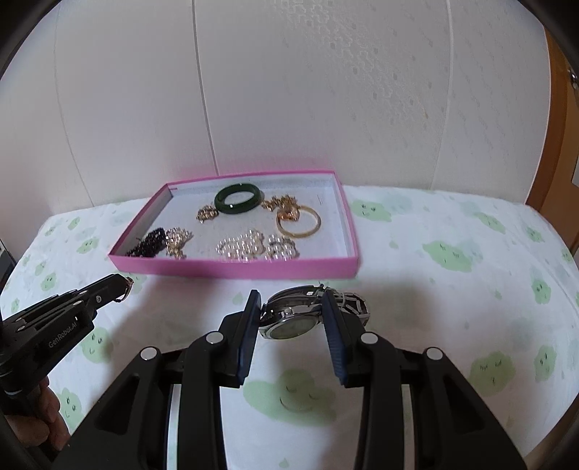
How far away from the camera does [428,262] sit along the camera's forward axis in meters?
0.215

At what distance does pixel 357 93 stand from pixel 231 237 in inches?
10.57

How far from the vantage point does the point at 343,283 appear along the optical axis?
0.207 m

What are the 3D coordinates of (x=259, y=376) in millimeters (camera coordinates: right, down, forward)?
(-22, 101, 146)

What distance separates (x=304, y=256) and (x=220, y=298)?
97 mm

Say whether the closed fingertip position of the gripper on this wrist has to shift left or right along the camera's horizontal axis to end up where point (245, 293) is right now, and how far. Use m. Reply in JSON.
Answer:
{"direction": "left", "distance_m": 0.043}

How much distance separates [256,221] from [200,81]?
0.238 metres

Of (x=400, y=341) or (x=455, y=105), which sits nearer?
(x=400, y=341)

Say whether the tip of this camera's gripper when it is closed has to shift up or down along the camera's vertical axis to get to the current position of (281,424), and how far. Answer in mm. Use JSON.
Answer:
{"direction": "down", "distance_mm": 89}

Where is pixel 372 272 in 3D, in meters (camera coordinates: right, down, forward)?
(0.085, 0.030, 0.213)

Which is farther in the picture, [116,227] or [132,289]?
[116,227]

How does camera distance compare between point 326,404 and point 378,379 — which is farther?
point 326,404

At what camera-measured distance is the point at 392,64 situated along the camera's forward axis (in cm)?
21.7

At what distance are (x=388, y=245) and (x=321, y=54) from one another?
27.3cm

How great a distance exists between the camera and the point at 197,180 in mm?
345

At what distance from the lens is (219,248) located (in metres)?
0.253

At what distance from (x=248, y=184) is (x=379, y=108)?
23.5cm

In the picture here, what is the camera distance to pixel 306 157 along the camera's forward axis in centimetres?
33.4

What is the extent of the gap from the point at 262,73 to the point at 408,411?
1.335 feet

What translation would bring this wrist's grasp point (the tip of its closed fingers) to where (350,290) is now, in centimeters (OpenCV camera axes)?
(5.7, 0.9, 7.0)

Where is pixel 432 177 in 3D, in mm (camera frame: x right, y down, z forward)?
(260, -118, 330)

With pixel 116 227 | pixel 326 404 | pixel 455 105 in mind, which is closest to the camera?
pixel 326 404

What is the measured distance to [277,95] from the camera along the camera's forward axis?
269mm

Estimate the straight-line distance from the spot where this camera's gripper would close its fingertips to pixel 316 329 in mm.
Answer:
61

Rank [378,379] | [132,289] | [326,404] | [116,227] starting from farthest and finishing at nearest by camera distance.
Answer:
[116,227] → [132,289] → [326,404] → [378,379]

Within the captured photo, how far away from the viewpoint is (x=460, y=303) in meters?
0.171

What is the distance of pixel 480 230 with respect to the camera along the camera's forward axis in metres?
0.246
